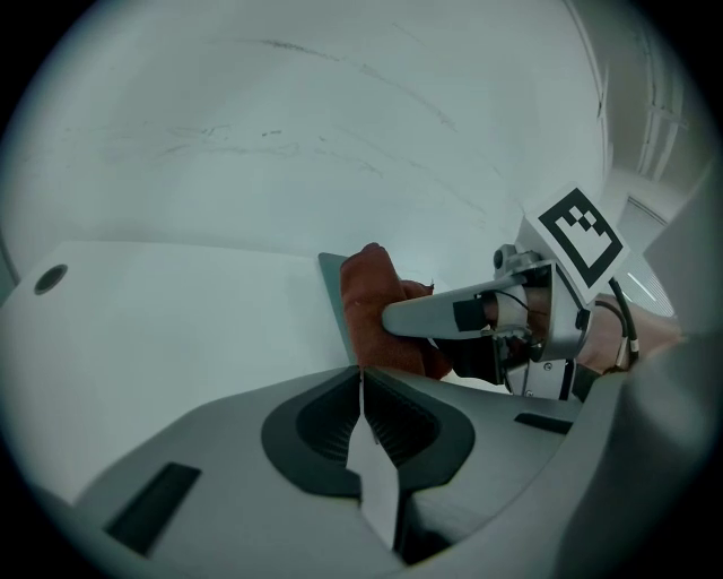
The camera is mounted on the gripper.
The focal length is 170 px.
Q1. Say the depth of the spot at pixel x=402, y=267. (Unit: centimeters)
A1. 40.1 cm

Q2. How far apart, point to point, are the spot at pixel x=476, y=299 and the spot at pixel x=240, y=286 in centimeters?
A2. 24.1 cm

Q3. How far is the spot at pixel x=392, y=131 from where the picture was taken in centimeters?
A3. 21.6 cm

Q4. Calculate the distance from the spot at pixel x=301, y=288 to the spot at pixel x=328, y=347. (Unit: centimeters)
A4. 9.6 cm

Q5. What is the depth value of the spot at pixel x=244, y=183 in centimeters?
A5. 19.6 cm

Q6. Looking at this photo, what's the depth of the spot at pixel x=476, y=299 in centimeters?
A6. 9.7 cm

